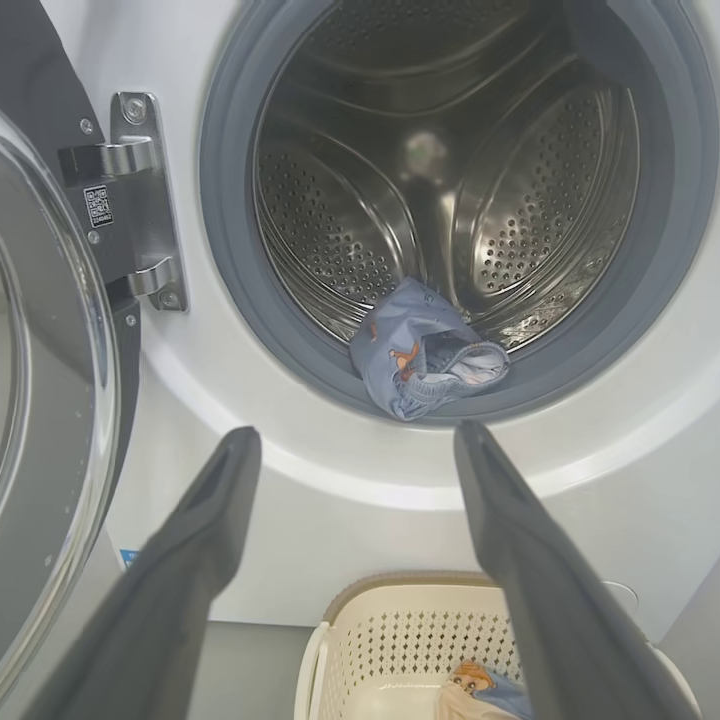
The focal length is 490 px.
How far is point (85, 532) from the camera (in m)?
0.216
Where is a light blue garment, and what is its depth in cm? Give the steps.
Pixel: (426, 363)
Endpoints: (368, 316), (463, 396)
Apparent size = sqrt((463 - 368)^2 + (396 - 316)^2) = 124 px
Real size ≈ 10.5 cm
Depth = focal length * real size / apparent size = 490 * 10.5 / 124 = 41.5 cm
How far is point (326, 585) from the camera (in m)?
0.512
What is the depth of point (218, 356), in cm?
39.3
